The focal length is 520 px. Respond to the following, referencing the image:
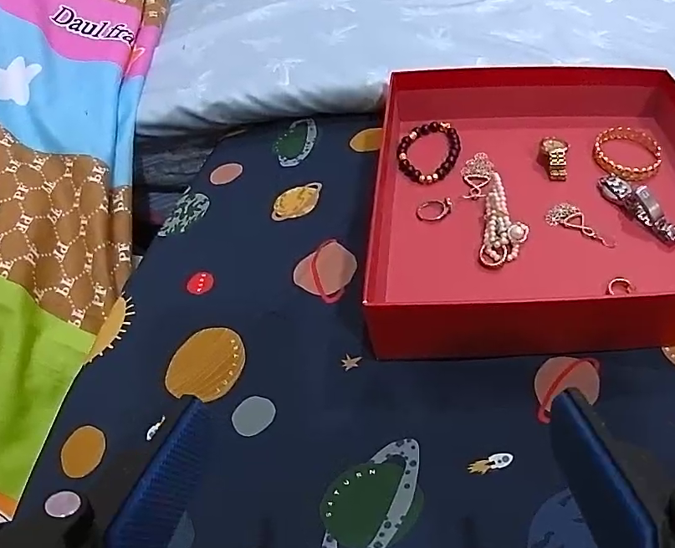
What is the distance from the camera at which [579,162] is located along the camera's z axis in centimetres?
35.7

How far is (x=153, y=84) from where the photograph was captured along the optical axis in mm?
488

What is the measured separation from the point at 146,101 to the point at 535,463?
45.8 cm

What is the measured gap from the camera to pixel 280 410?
0.884 feet

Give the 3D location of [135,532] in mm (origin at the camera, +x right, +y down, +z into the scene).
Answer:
(-34, 43, 74)

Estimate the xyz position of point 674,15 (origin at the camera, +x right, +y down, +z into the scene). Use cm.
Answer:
(39.3, -30.5, 45.5)

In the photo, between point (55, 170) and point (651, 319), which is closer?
point (651, 319)

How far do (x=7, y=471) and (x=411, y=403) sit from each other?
0.951 ft

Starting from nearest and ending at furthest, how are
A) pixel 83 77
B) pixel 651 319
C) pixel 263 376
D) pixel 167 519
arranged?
pixel 167 519 < pixel 651 319 < pixel 263 376 < pixel 83 77

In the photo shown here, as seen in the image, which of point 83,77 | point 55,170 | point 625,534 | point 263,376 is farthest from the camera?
point 83,77

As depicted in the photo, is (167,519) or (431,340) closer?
(167,519)

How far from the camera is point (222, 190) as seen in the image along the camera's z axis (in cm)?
41.7

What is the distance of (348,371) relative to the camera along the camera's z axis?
0.913ft

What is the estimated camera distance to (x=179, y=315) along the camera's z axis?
331 millimetres

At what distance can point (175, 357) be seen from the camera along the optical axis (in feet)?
1.008

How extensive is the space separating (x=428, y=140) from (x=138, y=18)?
412 millimetres

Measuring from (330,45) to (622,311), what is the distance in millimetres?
380

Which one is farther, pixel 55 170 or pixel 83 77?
pixel 83 77

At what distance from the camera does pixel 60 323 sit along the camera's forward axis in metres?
0.370

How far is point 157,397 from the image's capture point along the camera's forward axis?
0.288 metres

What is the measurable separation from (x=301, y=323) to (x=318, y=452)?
84 millimetres

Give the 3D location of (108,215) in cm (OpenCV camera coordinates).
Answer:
(-19.9, -4.9, 41.2)

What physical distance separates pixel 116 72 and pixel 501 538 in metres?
0.534
